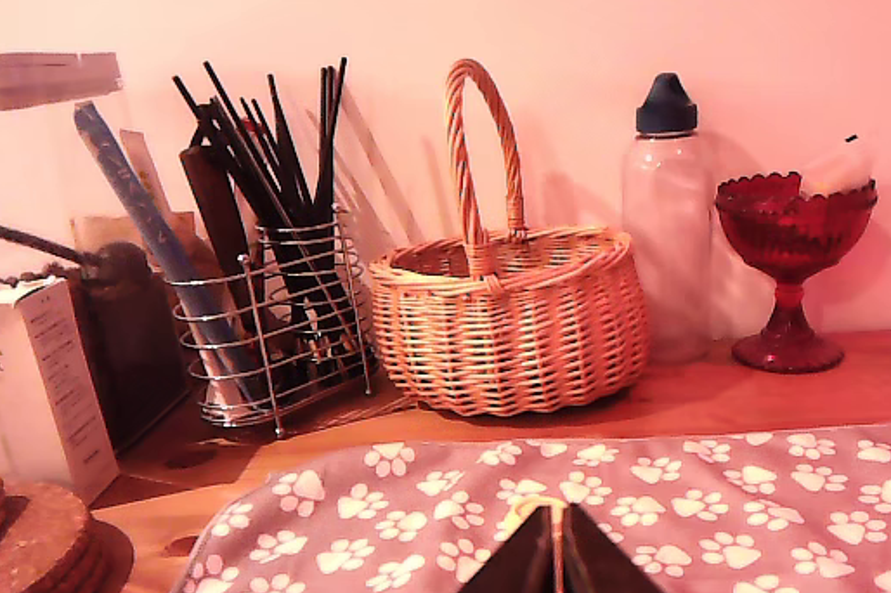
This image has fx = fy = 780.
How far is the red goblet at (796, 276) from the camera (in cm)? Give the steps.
Physical span ≈ 16.3 cm
Opposite edges: (796, 174), (796, 371)
Apparent span = 371 - 174 = 197 px
Distance from the camera = focal length · physical span / apparent span = 780 · 16.3 / 197 = 64.5 cm
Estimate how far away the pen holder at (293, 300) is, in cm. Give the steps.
Physical span ≈ 13.4 cm
Opposite edges: (254, 245), (300, 409)
Apparent span = √((300 - 254)² + (409 - 245)²) = 170 px
Distance from the camera = focal length · physical span / apparent span = 780 · 13.4 / 170 = 61.5 cm
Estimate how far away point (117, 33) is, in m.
0.679
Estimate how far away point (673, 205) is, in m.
0.654
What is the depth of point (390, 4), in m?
0.654
